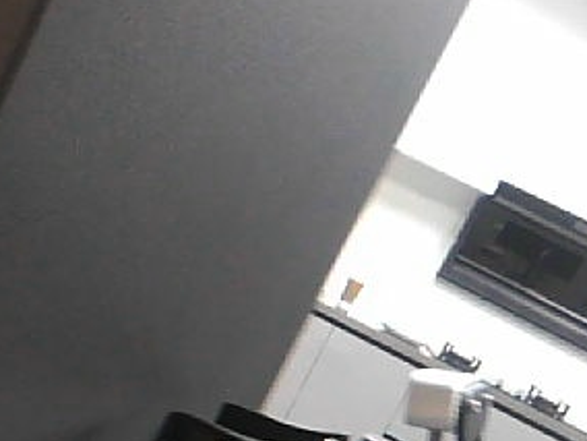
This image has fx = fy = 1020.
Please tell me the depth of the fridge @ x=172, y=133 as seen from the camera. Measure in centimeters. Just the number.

57.0

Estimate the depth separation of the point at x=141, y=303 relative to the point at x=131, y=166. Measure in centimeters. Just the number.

10.6

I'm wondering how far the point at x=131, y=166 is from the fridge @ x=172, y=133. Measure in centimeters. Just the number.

4.8

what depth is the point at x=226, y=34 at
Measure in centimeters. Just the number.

58.3

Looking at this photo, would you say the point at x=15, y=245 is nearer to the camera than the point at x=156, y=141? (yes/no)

yes

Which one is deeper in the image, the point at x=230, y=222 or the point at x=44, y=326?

point at x=230, y=222

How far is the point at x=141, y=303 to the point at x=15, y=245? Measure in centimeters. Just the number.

20.2

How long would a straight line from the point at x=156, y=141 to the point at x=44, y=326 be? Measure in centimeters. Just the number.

11.6

